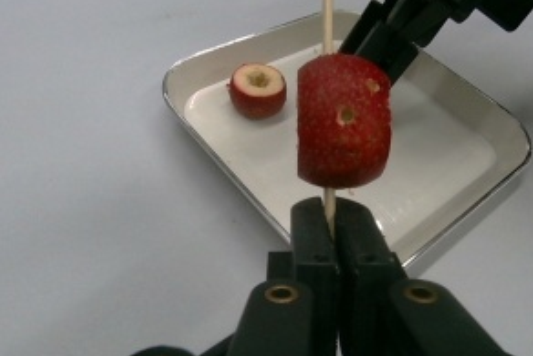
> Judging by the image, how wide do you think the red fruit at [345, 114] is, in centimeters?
2.0 cm
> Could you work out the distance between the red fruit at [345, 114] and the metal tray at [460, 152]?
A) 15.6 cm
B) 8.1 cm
A)
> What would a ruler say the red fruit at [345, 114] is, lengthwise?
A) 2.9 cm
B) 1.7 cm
A)
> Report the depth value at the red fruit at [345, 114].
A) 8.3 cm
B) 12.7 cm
A)
